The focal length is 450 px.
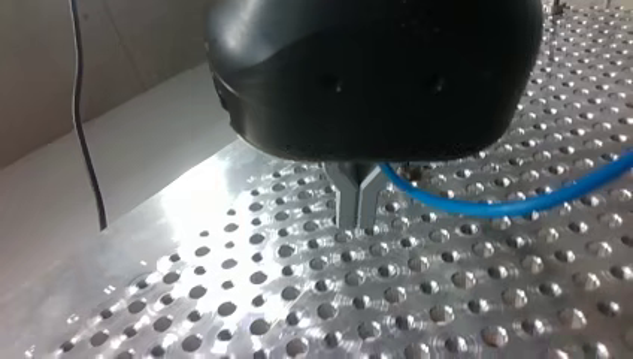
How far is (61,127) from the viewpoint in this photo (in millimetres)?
2296

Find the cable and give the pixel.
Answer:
[515, 204]

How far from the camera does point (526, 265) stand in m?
0.186

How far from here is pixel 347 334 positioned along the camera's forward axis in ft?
0.578

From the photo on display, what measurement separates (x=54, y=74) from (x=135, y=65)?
407mm

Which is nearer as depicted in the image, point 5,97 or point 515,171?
point 515,171

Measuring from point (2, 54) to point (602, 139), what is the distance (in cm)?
245.0

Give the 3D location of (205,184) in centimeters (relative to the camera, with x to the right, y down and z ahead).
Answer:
(-7.3, -0.6, 28.5)

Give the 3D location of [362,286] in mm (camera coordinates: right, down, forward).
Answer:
(17, 40, 194)

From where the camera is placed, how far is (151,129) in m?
2.102

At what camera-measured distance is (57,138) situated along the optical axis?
7.479 ft

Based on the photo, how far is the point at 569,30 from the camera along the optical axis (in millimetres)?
373

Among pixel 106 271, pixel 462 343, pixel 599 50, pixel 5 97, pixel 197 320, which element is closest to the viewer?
pixel 462 343

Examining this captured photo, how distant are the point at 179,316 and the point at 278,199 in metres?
0.086

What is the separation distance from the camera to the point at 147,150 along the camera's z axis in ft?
6.361

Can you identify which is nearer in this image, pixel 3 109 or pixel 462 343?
pixel 462 343

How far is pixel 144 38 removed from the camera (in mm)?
2463

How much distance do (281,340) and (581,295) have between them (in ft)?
0.378
